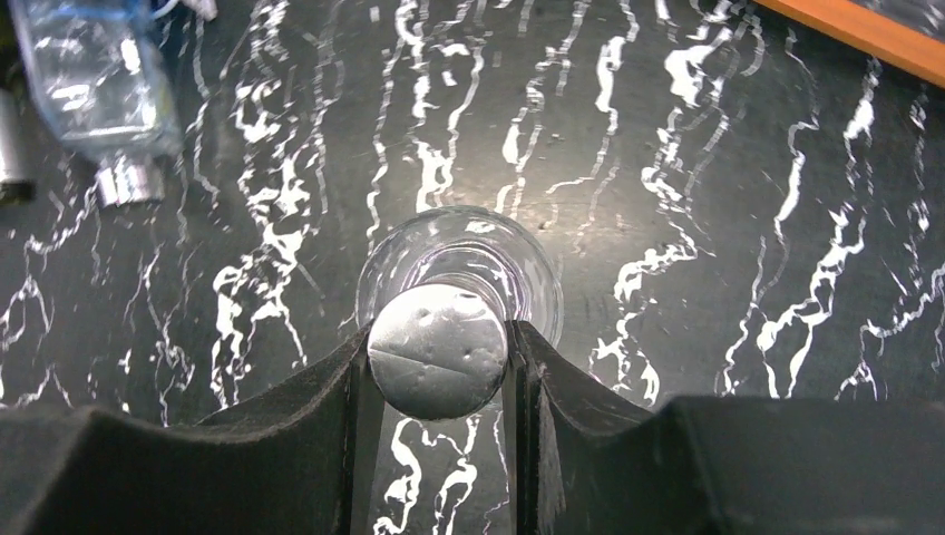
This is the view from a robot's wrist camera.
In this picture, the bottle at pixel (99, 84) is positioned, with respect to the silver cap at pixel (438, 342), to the left.
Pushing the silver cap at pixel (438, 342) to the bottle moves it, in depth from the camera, farther
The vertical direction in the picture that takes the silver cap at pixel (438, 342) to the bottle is up.
